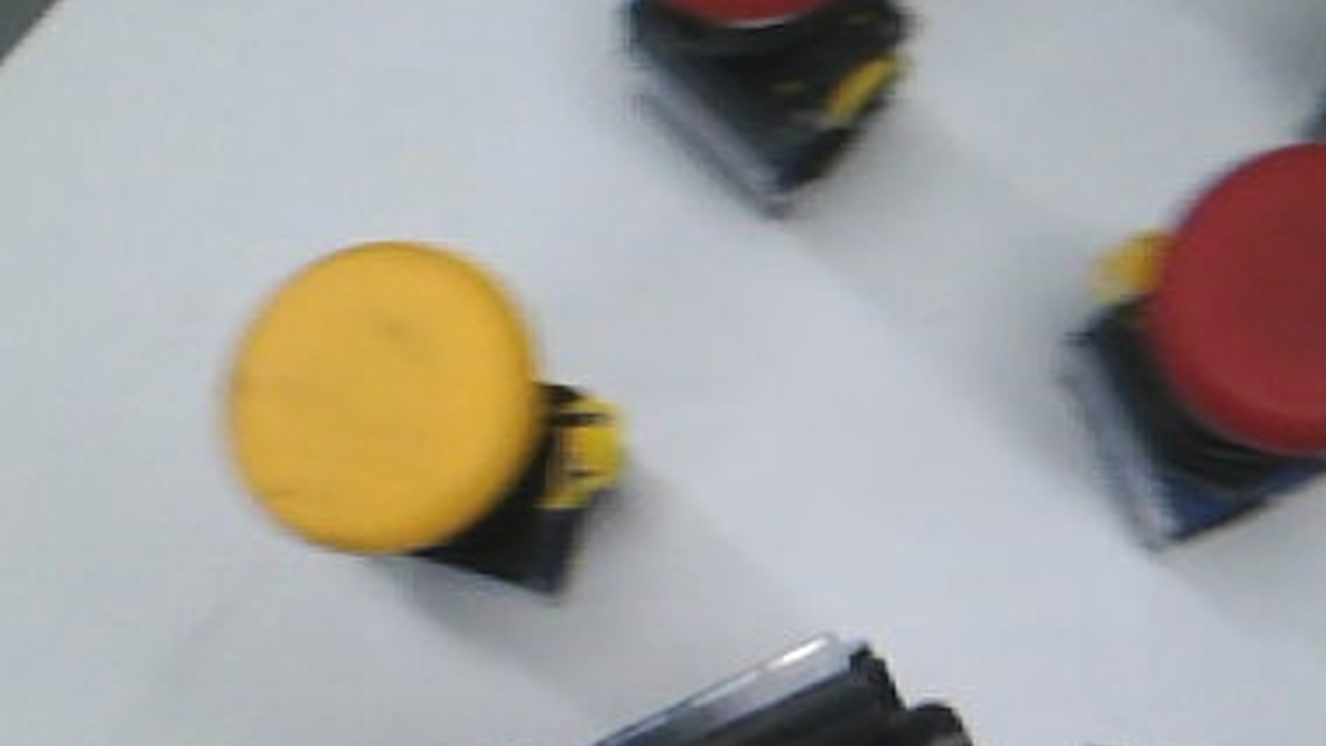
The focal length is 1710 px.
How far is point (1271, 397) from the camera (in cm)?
20.1
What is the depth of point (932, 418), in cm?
27.7
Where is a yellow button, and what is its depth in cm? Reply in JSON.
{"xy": [383, 376], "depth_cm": 20.4}
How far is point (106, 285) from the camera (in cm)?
28.5
